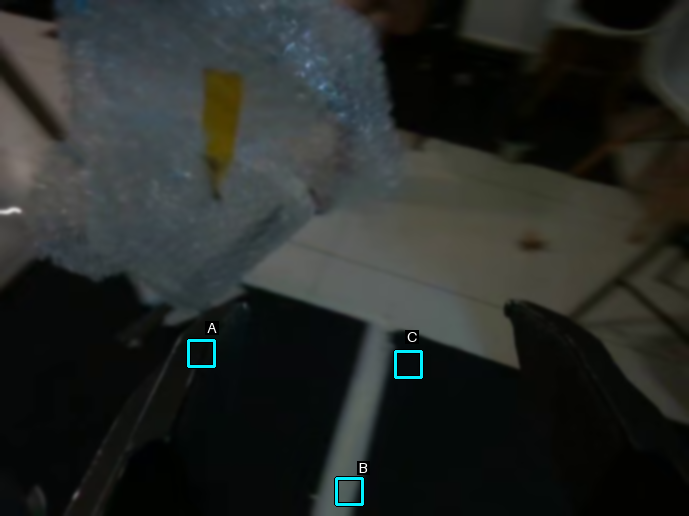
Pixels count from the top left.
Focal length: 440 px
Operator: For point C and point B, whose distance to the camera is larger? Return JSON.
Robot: {"estimate": "point C"}
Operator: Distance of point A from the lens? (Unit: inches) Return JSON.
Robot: {"estimate_in": 3.2}
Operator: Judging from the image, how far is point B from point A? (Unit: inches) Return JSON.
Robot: {"estimate_in": 31.9}
